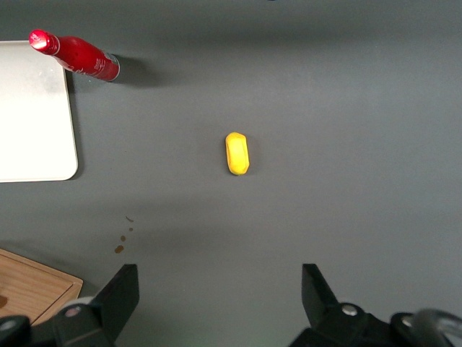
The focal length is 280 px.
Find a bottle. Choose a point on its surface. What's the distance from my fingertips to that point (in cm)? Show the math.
Where the fingertips would meet: pixel (216, 269), depth ≈ 15.5 cm
Bottle: pixel (77, 56), depth ≈ 40.3 cm
Ahead = object depth − fingertip depth = 40.3 − 15.5 = 24.8 cm
Right of the fingertips ≈ -22.0 cm
Down from the fingertips ≈ -22.6 cm
Total distance = √(ahead² + right² + down²) = √(24.8² + (-22.0)² + (-22.6)²) = 40.1 cm
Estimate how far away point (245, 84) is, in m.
0.542
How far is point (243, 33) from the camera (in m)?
0.525
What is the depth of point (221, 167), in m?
0.570
